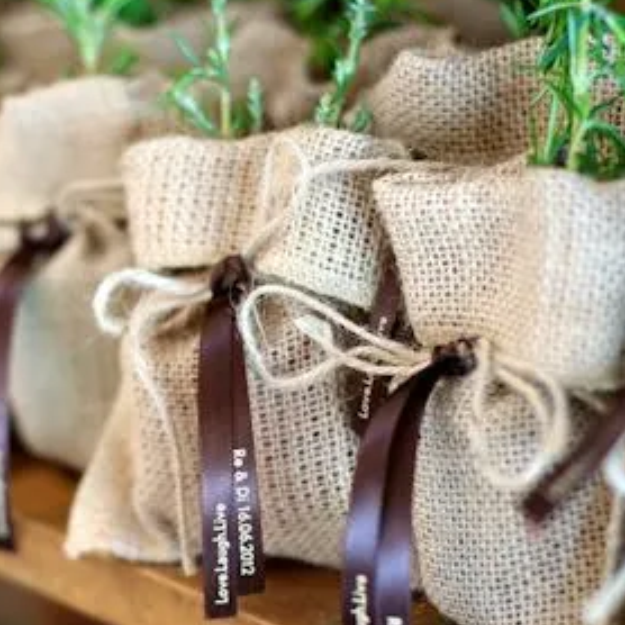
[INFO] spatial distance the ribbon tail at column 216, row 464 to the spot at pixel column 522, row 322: 10.5 cm
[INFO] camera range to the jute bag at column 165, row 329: 70.8 cm
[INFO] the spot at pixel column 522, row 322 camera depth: 62.1 cm
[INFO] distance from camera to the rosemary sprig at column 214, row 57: 69.7 cm
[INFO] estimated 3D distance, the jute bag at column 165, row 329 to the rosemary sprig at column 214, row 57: 8.3 cm
